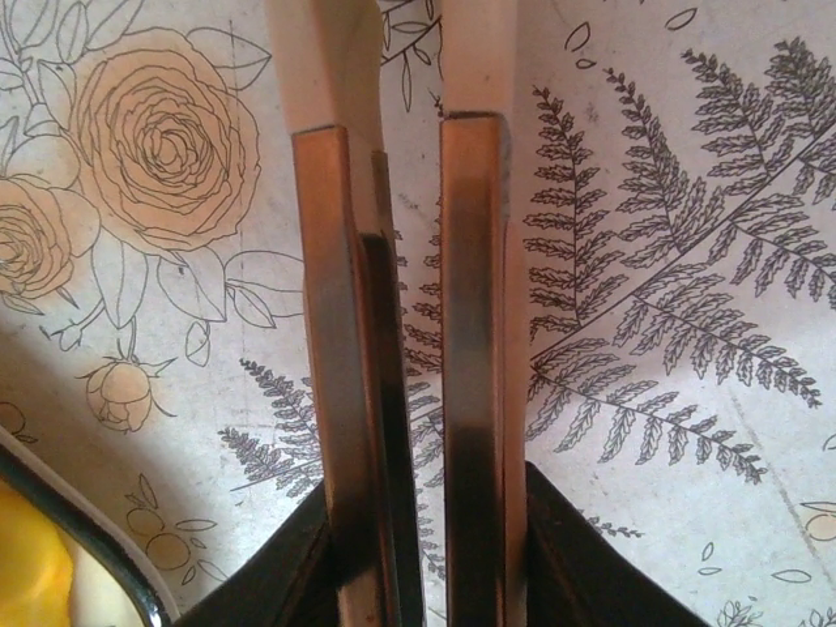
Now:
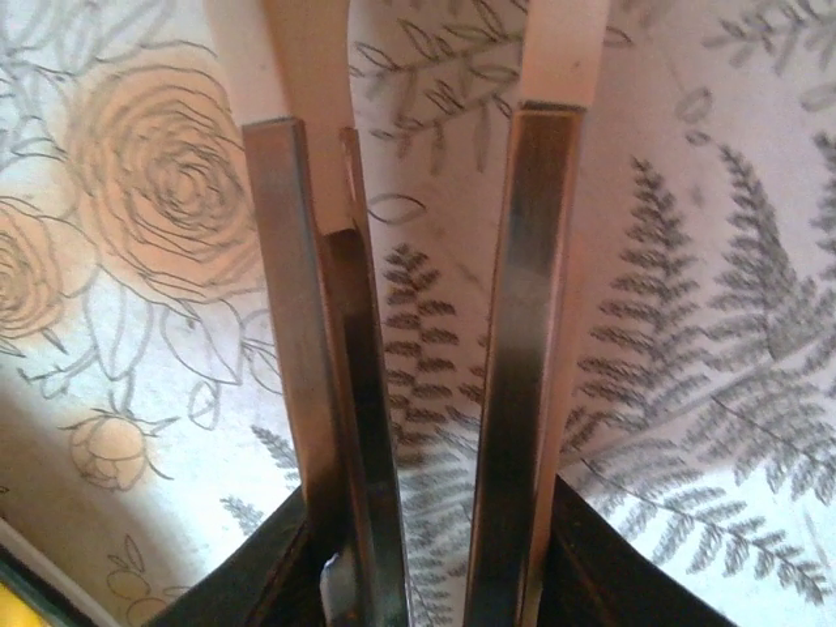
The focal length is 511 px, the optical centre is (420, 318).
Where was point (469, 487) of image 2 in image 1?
[432, 399]
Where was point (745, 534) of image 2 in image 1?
[682, 423]
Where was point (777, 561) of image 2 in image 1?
[715, 445]
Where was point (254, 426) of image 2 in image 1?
[241, 359]
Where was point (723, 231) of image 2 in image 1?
[618, 142]
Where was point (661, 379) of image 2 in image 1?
[586, 281]
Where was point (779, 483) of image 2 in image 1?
[704, 370]
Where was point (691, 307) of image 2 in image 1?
[602, 213]
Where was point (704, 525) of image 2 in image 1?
[645, 417]
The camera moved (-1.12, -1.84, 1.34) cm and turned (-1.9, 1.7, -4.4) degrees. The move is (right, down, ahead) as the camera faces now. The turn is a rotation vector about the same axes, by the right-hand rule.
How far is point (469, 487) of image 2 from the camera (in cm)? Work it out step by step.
In image 1: (432, 399)
Lens distortion: small
Corrected for the turn = (432, 399) rotated by (1.9, -1.7, 4.4) degrees = (411, 382)
Disparity in y = 382 - 487 = -105 px
Pixels from centre = 382 - 318 = 64 px
Depth = (focal length × move down - pixels from centre × move ahead) / disparity = (511 × (-1.84) - 64 × 1.34) / (-105) = (-940.24 - 85.76) / (-105) = -1026 / (-105) = 9.8 cm
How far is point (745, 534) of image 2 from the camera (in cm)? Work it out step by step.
In image 1: (682, 423)
Lens distortion: small
Corrected for the turn = (682, 423) rotated by (1.9, -1.7, 4.4) degrees = (654, 423)
Disparity in y = 423 - 534 = -111 px
Pixels from centre = 423 - 318 = 105 px
Depth = (focal length × move down - pixels from centre × move ahead) / disparity = (511 × (-1.84) - 105 × 1.34) / (-111) = (-940.24 - 140.7) / (-111) = -1080.94 / (-111) = 9.7 cm
